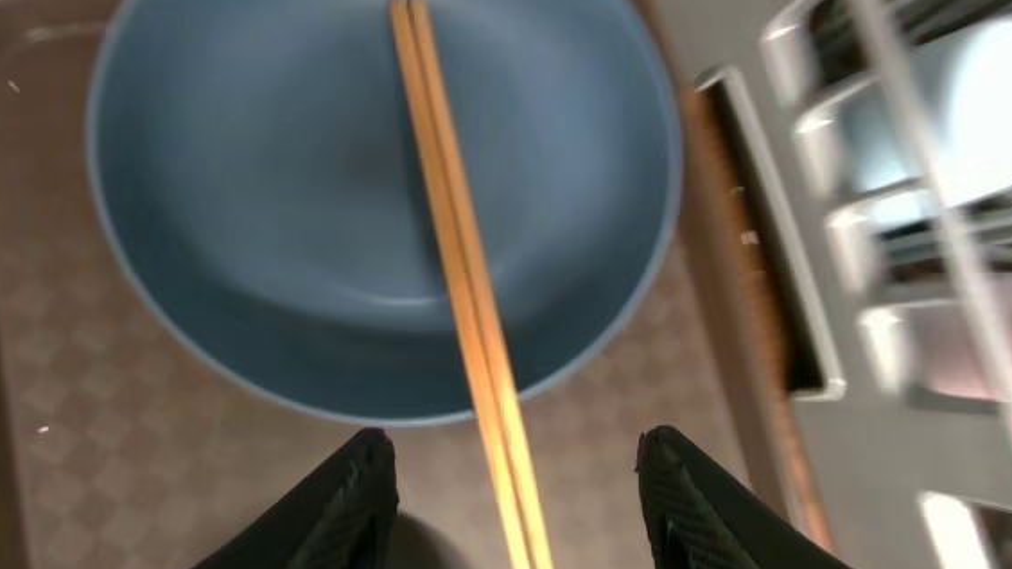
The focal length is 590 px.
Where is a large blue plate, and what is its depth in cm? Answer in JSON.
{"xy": [257, 198], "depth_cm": 23.1}
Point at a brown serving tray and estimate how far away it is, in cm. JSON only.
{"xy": [24, 449], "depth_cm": 20.2}
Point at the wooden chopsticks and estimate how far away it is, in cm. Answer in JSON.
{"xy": [454, 236], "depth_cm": 20.9}
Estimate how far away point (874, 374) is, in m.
0.224
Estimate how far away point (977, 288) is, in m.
0.183
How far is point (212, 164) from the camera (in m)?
0.224
